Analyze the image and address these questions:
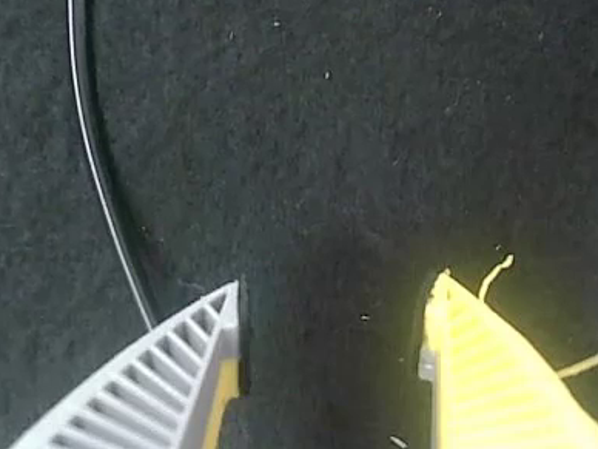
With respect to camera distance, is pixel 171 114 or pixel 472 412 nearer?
pixel 472 412

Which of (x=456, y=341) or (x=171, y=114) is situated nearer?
(x=456, y=341)

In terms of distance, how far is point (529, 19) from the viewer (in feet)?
0.565

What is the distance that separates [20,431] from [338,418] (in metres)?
0.067

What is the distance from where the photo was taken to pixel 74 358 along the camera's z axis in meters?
0.154

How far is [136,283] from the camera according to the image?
0.514 feet

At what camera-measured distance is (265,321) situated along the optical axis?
0.157 metres

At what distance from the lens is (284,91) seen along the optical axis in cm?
16.6

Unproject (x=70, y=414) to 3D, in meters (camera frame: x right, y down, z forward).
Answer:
(-0.030, 0.024, 0.093)

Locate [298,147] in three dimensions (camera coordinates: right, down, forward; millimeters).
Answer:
(0, -18, 164)

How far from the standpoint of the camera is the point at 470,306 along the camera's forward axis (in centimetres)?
11.1

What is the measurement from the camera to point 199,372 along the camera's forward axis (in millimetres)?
102

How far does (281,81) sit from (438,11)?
0.043m

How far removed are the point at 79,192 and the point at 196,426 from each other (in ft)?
0.267

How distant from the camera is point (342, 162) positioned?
164 millimetres

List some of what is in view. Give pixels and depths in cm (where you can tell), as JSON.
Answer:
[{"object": "thin cord", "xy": [83, 107]}, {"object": "table", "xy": [538, 76], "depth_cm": 16.9}]
